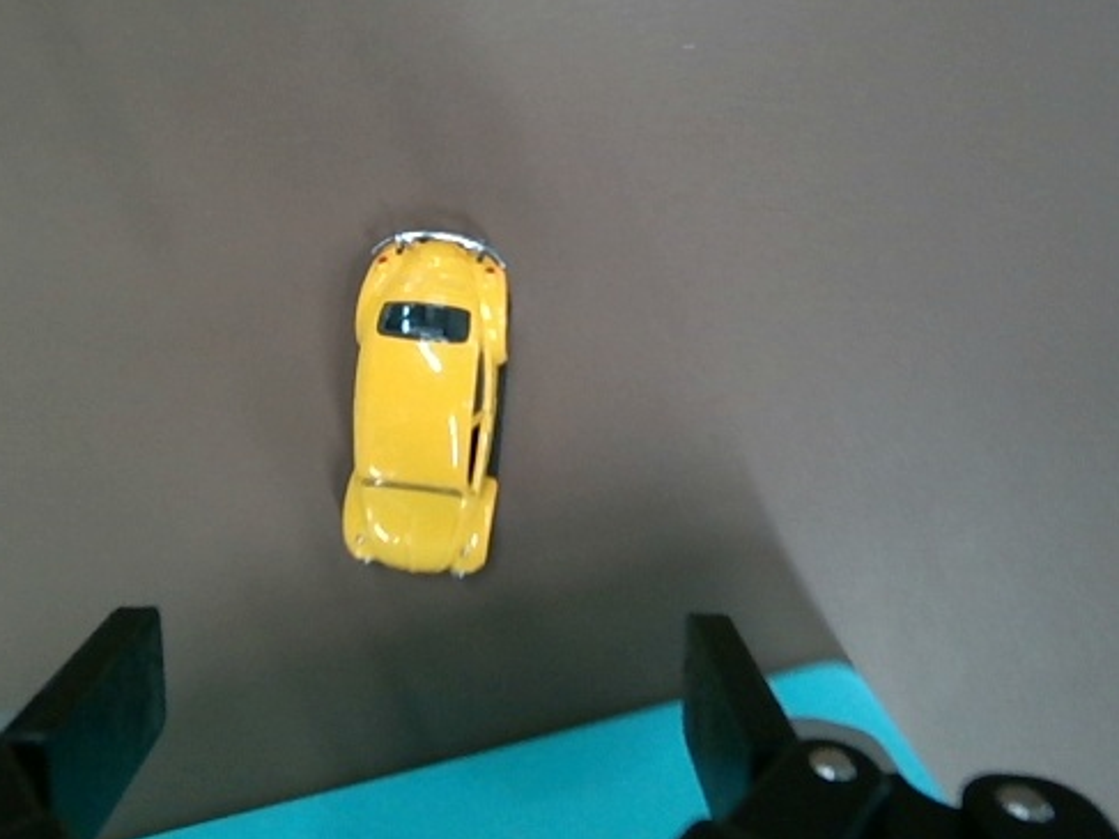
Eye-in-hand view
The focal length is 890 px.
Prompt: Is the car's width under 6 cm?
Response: Yep

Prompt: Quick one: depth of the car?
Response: 25.5 cm

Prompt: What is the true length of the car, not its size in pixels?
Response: 10.3 cm

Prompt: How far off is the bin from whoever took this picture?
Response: 28.7 cm

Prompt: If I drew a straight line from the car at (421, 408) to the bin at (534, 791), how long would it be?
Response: 13.7 cm

